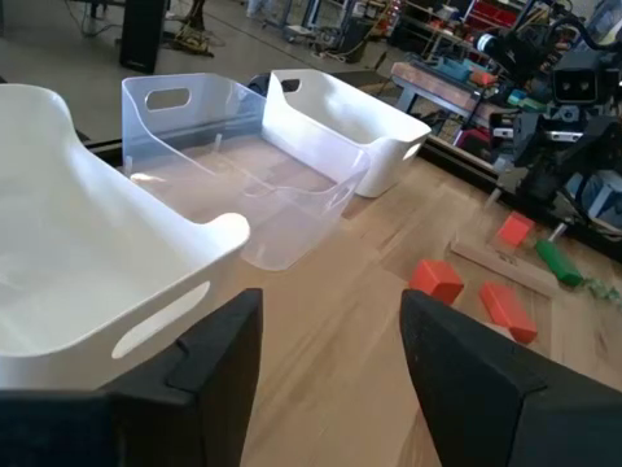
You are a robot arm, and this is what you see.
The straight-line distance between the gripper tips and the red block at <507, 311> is 31 cm.
